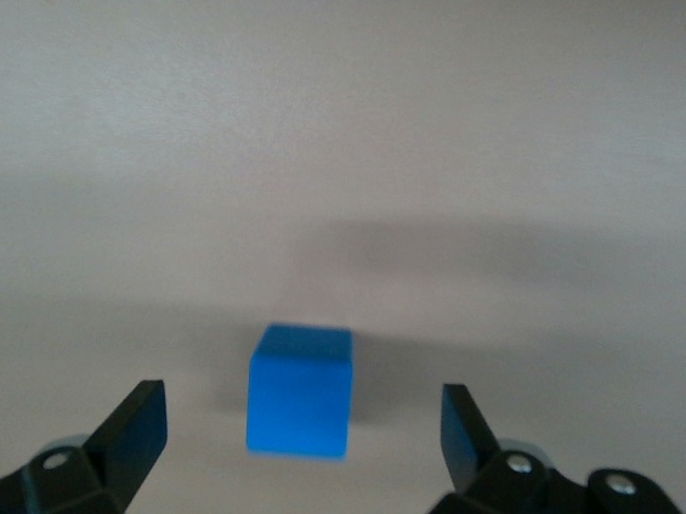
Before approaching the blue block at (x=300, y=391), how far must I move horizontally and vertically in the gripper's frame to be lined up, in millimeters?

7 mm left / 25 mm down

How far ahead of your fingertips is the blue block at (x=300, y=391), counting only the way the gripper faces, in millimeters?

Roughly 54 mm

